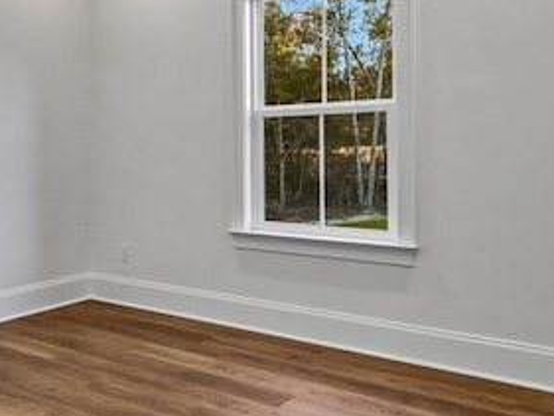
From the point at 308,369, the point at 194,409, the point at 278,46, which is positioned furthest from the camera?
the point at 278,46

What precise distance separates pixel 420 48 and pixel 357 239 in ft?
3.47

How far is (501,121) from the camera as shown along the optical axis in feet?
10.2

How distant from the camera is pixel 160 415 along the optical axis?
2636 millimetres

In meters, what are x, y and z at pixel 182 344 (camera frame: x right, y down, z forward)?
(-0.53, 0.74, 3.58)

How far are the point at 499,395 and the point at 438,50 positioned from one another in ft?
5.22

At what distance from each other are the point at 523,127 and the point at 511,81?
0.21 metres

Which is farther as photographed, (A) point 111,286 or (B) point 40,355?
(A) point 111,286

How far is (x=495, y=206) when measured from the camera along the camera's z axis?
10.4ft

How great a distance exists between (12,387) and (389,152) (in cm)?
220

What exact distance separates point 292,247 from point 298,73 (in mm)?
1014

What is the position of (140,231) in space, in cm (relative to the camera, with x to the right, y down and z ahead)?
(-92, 15, 427)

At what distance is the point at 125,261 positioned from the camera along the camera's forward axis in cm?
437

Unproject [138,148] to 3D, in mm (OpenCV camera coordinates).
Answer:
(-938, -402, 4234)

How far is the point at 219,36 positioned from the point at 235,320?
1724mm

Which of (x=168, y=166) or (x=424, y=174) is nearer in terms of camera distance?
(x=424, y=174)

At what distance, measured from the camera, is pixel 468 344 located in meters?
3.27

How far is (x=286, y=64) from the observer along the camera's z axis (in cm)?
383

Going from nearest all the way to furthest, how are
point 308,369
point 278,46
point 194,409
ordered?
point 194,409, point 308,369, point 278,46

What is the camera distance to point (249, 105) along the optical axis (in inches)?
154

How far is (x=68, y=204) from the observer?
14.2 ft

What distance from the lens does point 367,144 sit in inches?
142

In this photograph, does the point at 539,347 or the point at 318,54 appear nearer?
the point at 539,347
